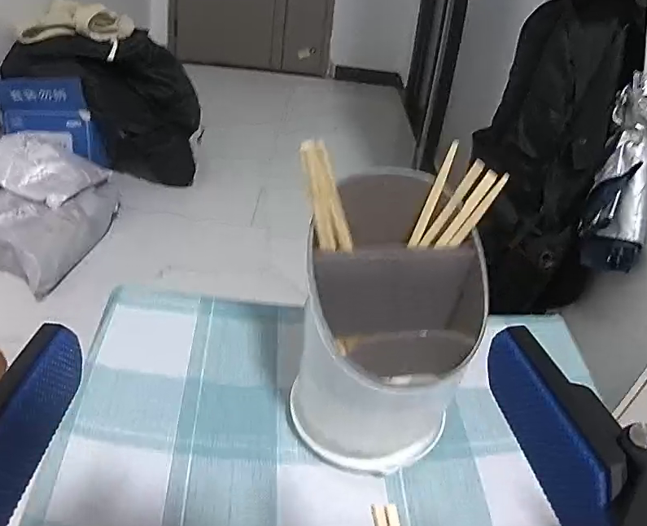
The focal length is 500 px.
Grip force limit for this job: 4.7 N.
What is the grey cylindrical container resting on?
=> The container is resting on a blue-green and white checked cloth.
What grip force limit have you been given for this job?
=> The grip force limit is 4.7 N.
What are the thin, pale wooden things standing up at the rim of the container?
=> They are wooden sticks that look like chopsticks.
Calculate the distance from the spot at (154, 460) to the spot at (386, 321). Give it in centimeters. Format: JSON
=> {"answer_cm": 18.4}
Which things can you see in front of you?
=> A container, wooden sticks, checked cloth, bags, blue box, dark clothing, tiled floor and a door.
